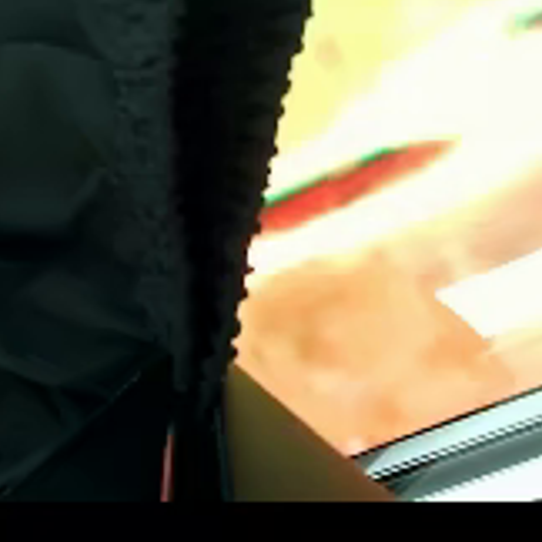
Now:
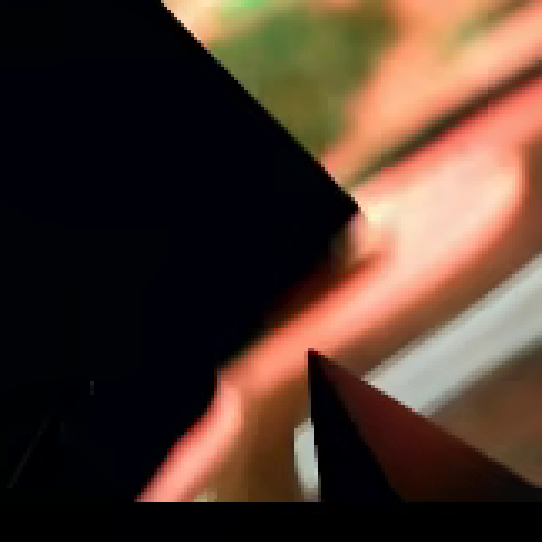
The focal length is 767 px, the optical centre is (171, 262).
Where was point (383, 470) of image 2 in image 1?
on the gripper
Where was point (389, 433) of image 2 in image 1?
on the gripper
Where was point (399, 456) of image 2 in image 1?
on the gripper
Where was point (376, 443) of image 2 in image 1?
on the gripper
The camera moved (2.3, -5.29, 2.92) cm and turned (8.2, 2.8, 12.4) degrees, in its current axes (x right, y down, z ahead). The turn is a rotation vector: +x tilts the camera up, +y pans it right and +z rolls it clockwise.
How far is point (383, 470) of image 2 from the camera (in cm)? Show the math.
In image 1: it moves with the camera, so can't triangulate
Depth by eye ≈ 12.0 cm
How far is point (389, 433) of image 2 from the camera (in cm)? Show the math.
In image 1: it moves with the camera, so can't triangulate
Depth by eye ≈ 12.5 cm
